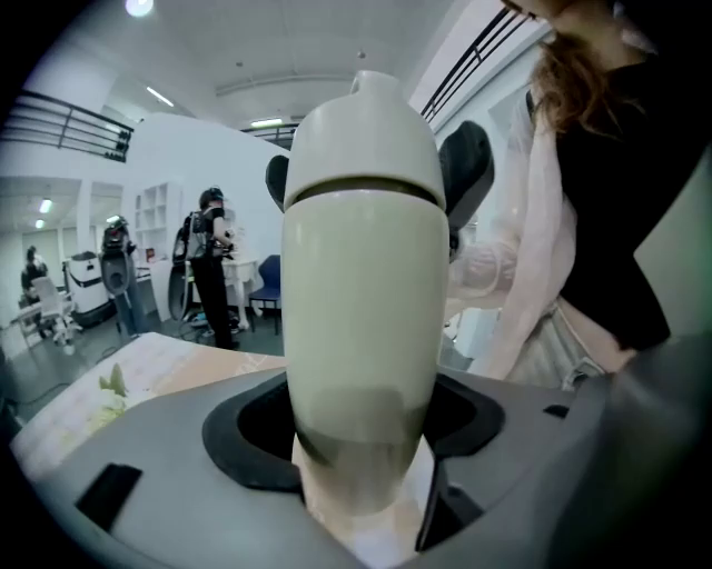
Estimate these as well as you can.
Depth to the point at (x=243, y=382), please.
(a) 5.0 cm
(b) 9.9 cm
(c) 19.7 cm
(b)
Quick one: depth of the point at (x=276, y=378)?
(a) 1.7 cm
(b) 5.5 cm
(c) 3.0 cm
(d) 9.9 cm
(d)
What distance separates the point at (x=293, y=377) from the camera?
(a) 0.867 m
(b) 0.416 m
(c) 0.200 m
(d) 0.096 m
(d)
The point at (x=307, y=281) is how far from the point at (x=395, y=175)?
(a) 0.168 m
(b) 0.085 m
(b)
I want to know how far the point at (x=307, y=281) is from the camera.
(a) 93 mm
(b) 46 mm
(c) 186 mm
(a)
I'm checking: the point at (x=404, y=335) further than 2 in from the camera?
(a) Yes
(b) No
(a)
